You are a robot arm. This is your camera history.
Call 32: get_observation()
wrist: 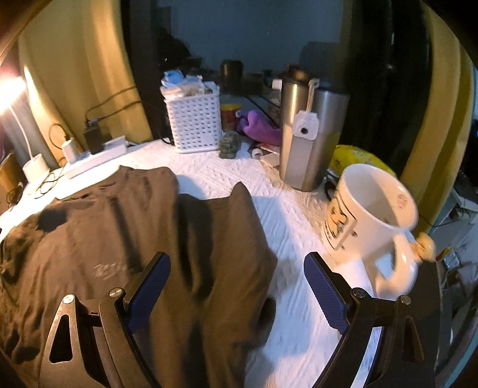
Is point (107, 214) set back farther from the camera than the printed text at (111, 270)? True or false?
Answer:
True
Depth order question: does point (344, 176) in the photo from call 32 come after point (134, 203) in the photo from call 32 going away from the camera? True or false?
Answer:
False
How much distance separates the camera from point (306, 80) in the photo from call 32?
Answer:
Around 6.0 in
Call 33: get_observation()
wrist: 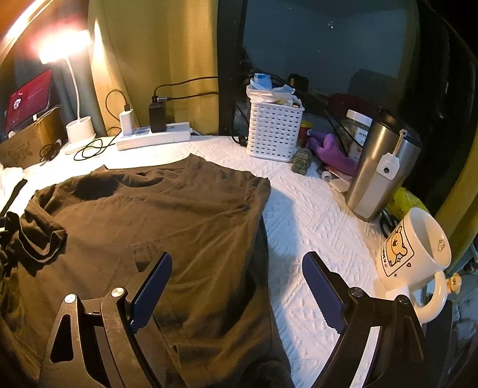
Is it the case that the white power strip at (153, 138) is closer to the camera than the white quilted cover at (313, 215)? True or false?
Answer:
False
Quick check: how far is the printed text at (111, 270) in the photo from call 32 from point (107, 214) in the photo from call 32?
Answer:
Around 3.9 in
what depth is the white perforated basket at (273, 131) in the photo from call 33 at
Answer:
Around 12.5 in
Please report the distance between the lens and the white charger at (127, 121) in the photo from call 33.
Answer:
Around 13.6 in
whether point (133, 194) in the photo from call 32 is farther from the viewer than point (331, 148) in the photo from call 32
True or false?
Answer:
True
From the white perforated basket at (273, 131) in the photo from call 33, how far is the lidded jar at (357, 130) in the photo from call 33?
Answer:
Around 6.9 in
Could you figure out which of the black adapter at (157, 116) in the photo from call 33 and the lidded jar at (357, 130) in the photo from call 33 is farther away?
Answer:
The black adapter
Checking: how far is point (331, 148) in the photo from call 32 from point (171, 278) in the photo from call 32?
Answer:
Around 9.3 in
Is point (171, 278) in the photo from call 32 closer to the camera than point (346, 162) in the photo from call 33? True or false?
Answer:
True
